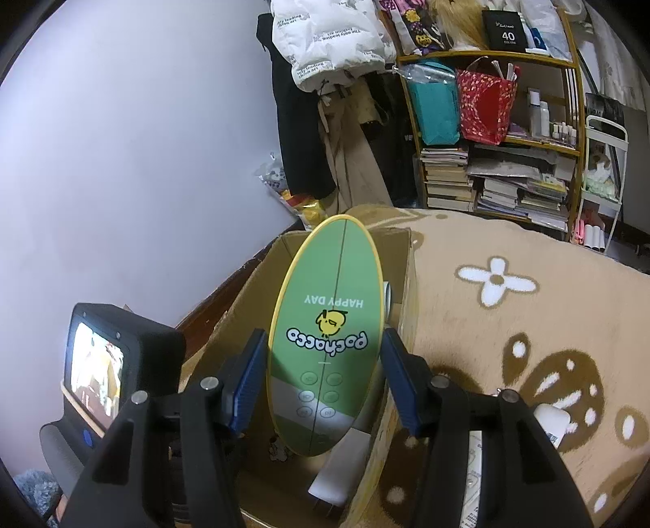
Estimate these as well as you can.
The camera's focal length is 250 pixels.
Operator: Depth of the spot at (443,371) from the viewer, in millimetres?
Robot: 211 millimetres
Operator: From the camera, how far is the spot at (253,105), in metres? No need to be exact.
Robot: 0.92 metres
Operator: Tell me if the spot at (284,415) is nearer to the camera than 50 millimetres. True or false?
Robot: False
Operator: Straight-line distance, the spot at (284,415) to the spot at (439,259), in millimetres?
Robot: 293 millimetres
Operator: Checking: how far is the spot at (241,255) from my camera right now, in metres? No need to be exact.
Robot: 1.15 metres
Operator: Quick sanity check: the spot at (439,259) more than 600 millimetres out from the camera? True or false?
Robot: False
